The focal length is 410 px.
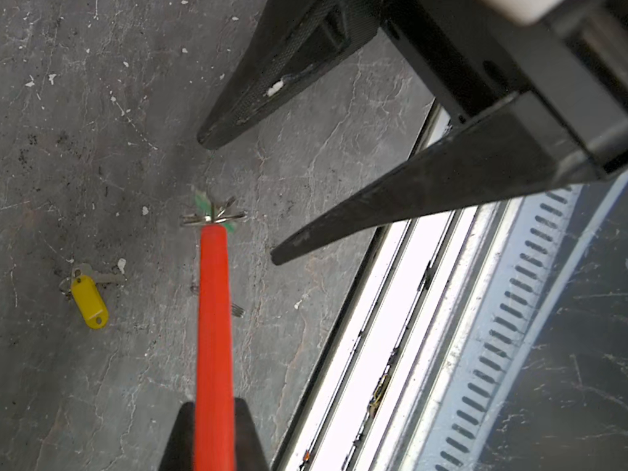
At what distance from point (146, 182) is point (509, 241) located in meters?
0.323

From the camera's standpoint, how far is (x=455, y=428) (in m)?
0.382

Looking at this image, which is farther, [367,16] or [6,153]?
[6,153]

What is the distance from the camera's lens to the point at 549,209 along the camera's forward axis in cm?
40.5

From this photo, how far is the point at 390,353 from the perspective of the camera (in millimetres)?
386

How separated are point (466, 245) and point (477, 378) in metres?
0.101

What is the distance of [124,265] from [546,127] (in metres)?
0.351

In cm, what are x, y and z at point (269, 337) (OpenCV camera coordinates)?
(-4.2, 8.2, 37.3)

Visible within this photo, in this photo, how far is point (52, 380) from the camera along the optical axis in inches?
13.71

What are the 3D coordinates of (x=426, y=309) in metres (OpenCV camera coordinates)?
(0.088, 0.056, 0.390)

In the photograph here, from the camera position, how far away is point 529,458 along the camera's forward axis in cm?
38.6

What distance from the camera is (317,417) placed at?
14.76 inches

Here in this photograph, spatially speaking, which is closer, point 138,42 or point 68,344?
point 68,344

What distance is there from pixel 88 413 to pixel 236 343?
0.480 ft

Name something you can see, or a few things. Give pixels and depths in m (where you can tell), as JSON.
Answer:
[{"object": "keyring", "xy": [213, 352]}, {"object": "yellow-tagged key", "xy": [90, 303], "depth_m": 0.352}]

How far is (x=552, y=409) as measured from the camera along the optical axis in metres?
0.391

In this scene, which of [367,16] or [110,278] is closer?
[367,16]

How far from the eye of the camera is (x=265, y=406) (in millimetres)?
368
